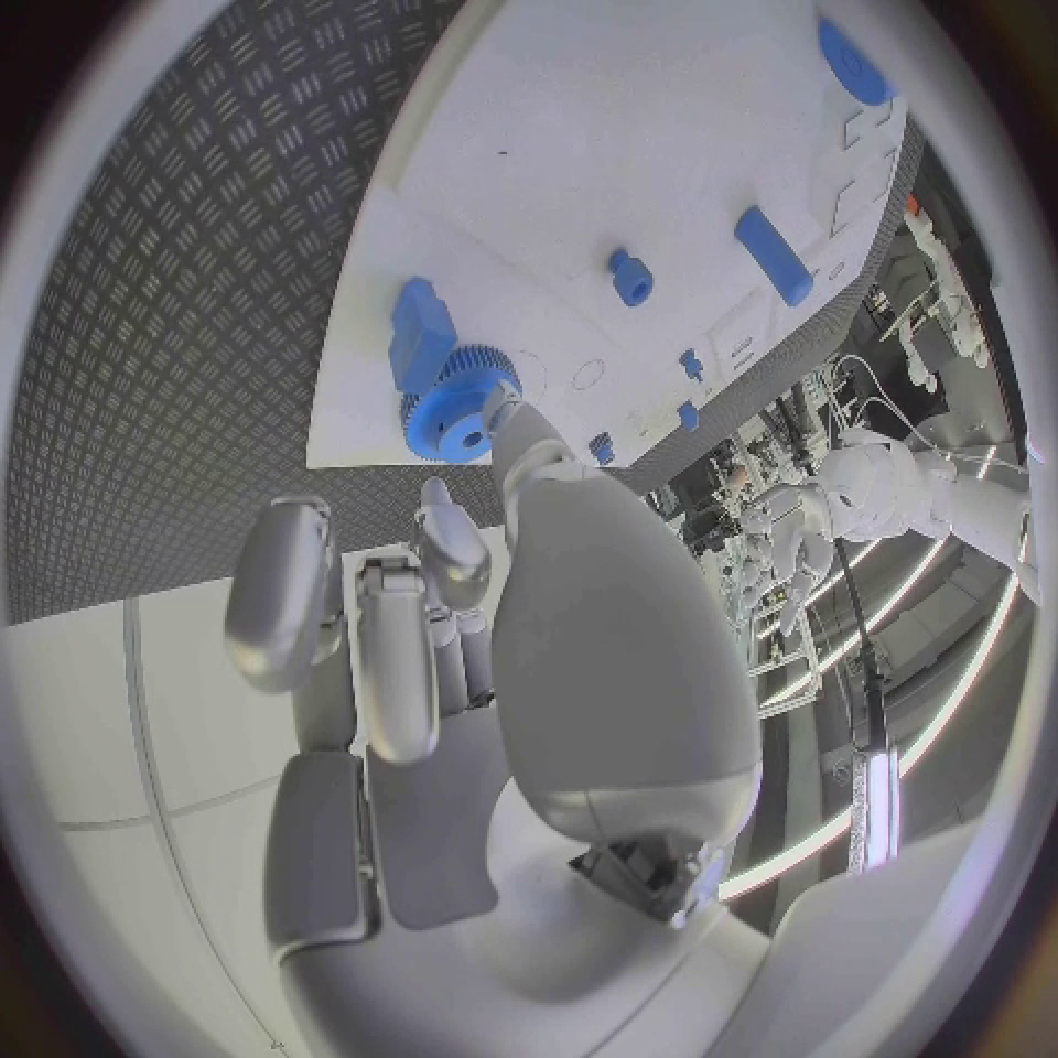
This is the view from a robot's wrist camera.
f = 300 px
What is the longest measurement of the blue block seen at 424,336?
Answer:
2.9 cm
If I'm looking through this camera, how far away is the blue block seen at 424,336?
Answer:
7.2 cm
